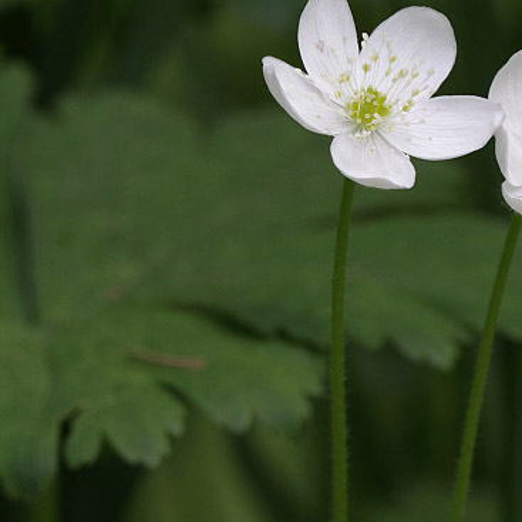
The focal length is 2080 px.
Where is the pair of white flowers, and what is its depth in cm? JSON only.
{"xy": [460, 125], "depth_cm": 23.4}
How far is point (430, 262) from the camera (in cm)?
34.3
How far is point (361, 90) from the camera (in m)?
0.24
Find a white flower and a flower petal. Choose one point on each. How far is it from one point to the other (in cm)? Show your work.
White flower: at (377, 91), depth: about 23.8 cm
Flower petal: at (519, 114), depth: about 23.9 cm
Difference across the image: about 1.6 cm
Depth difference = 23.9 - 23.8 = 0.1 cm
Straight-line distance = sqrt(difference across the image^2 + depth difference^2) = sqrt(1.6^2 + 0.1^2) = 1.6 cm
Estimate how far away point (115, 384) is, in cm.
30.3
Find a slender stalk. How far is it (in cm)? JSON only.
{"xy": [340, 461], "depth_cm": 24.3}
